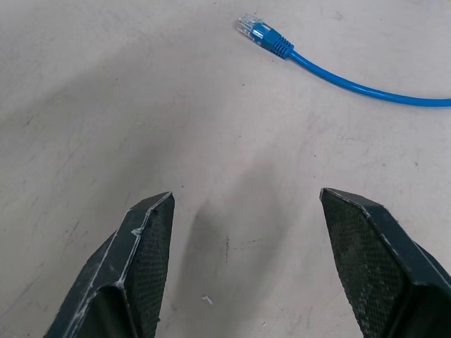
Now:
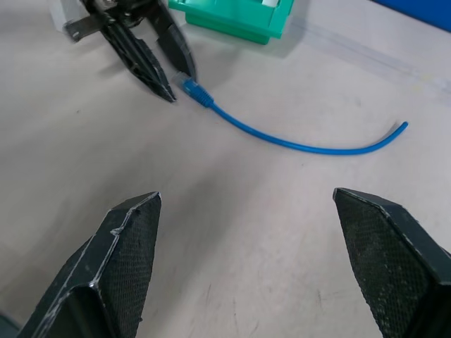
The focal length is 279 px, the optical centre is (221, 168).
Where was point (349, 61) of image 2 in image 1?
out of view
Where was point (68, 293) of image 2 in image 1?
on the gripper
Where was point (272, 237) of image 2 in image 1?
hidden
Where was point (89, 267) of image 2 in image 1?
on the gripper
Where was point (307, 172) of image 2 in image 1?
[243, 109]
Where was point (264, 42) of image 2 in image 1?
out of view
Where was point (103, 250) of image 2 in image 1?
on the gripper
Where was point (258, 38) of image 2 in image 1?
out of view
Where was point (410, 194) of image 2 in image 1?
[386, 145]
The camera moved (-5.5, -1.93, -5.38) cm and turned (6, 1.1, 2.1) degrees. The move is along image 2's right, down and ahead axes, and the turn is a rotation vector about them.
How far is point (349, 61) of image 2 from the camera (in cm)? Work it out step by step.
In image 1: out of view, so can't triangulate
Depth by eye ≈ 29.3 cm
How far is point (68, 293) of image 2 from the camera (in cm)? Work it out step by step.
In image 1: it moves with the camera, so can't triangulate
Depth by eye ≈ 5.6 cm
